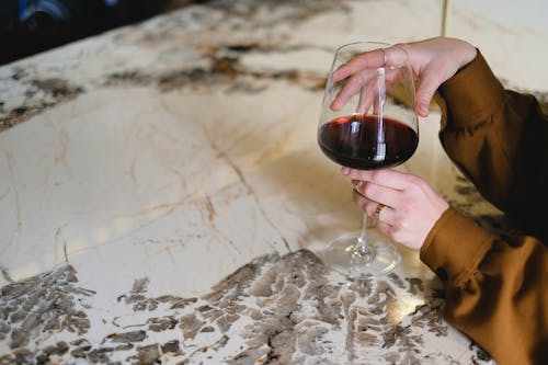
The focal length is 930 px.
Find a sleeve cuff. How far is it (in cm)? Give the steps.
Position in the image: (455, 247)
Edge pixels: (442, 280), (467, 218)
Size in the image = sqrt((467 - 442)^2 + (280 - 218)^2) = 67 px
Physical size: about 6.2 cm
Distance = focal length * physical size / size in the image = 930 * 6.2 / 67 = 86.1 cm
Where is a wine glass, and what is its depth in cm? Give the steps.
Position in the image: (366, 138)
Edge pixels: (360, 276), (373, 42)
Size in the image = sqrt((373 - 360)^2 + (276 - 42)^2) = 234 px
Physical size: about 22.0 cm
Distance = focal length * physical size / size in the image = 930 * 22.0 / 234 = 87.4 cm
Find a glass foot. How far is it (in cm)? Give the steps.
Position in the image: (361, 261)
Edge pixels: (318, 254), (399, 257)
Size in the image = sqrt((399 - 318)^2 + (257 - 254)^2) = 81 px
Physical size: about 8.1 cm
Distance = focal length * physical size / size in the image = 930 * 8.1 / 81 = 93.0 cm
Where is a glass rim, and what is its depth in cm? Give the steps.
Position in the image: (379, 47)
Edge pixels: (337, 47), (408, 57)
Size in the image = sqrt((408 - 337)^2 + (57 - 47)^2) = 72 px
Physical size: about 7.3 cm
Distance = focal length * physical size / size in the image = 930 * 7.3 / 72 = 94.3 cm
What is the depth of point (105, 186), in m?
1.04
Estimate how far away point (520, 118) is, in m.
0.99
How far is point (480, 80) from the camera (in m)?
0.98
